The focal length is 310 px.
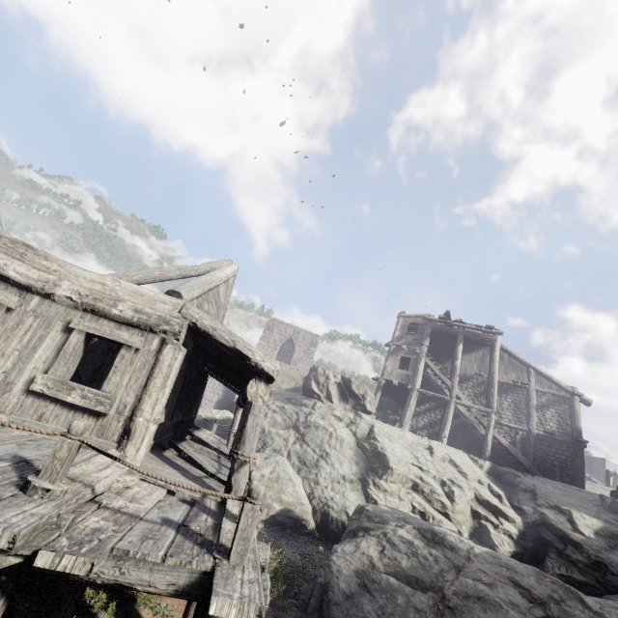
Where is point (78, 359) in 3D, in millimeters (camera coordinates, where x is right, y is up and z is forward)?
(-4449, -979, 5969)

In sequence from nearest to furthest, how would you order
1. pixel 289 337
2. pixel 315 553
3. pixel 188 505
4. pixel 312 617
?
pixel 188 505 < pixel 312 617 < pixel 315 553 < pixel 289 337

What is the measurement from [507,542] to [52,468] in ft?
54.3

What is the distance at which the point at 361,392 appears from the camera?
17.9 metres

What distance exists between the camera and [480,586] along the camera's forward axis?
19.1ft

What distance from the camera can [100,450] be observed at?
12.0 feet

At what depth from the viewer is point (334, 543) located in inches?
482

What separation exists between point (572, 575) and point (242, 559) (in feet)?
48.0

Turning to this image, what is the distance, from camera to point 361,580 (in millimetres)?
6652

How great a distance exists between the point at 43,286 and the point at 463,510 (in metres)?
16.7

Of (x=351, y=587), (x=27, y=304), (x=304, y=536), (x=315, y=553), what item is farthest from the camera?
(x=304, y=536)

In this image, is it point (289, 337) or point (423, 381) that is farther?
point (289, 337)

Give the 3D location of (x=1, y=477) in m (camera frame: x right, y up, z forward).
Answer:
(-3.41, -1.87, 3.42)

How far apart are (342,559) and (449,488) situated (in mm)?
8802

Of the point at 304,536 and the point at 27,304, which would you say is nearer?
the point at 27,304

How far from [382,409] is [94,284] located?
830 inches

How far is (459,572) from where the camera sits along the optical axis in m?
6.30

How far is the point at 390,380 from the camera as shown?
861 inches

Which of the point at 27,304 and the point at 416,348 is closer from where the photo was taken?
the point at 27,304

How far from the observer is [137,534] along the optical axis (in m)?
3.56

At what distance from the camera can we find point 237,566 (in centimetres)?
336

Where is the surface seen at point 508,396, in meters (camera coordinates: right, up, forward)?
(13.78, -6.04, 21.36)

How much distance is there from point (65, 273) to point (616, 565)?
62.4ft
